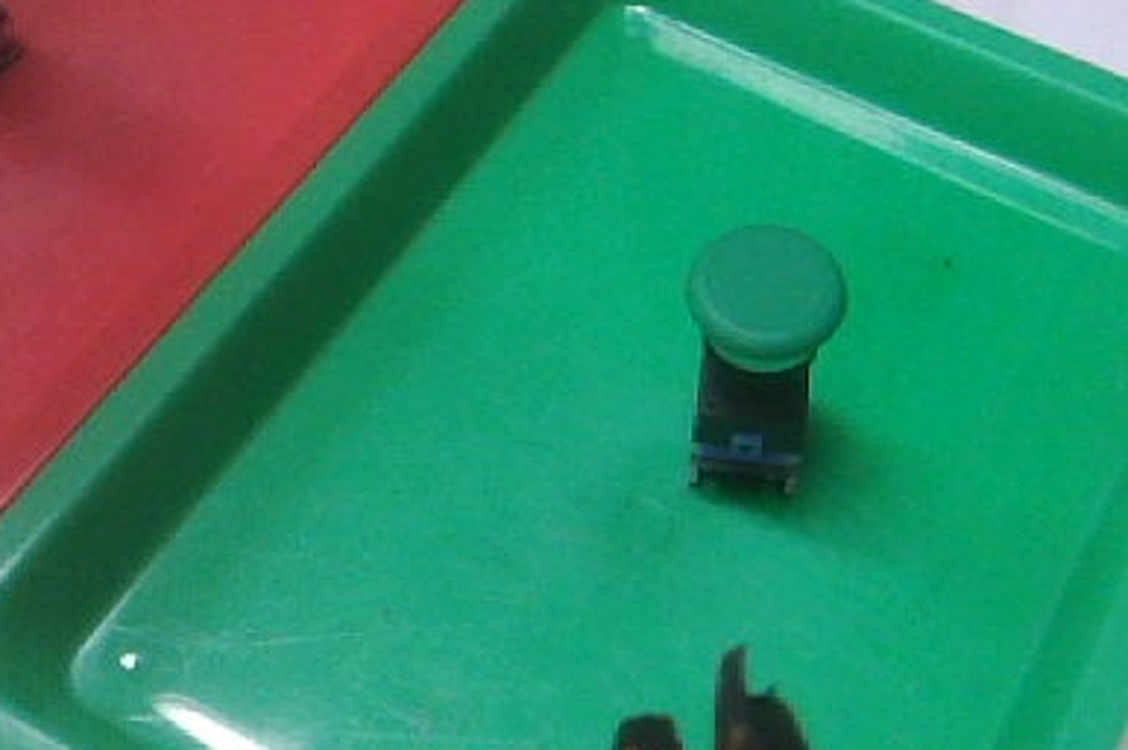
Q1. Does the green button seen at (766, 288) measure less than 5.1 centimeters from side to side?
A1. yes

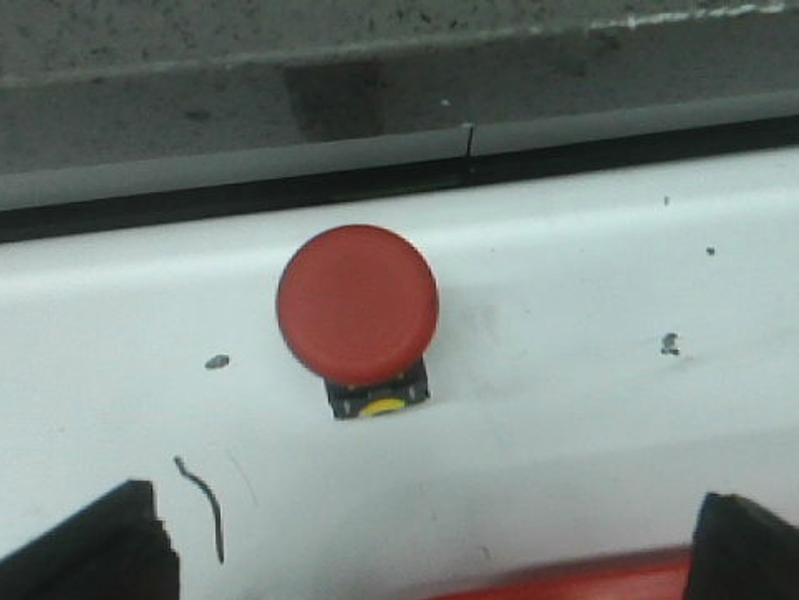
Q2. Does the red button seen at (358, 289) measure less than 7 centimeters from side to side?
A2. yes

